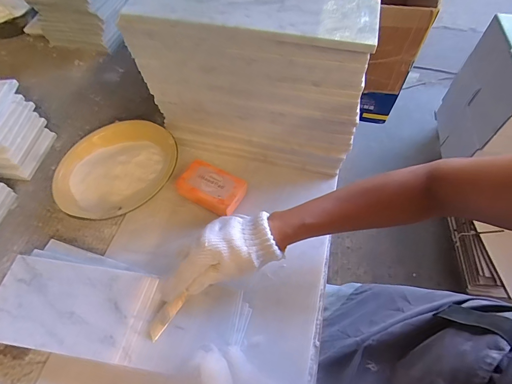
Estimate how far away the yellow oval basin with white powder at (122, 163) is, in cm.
49.7
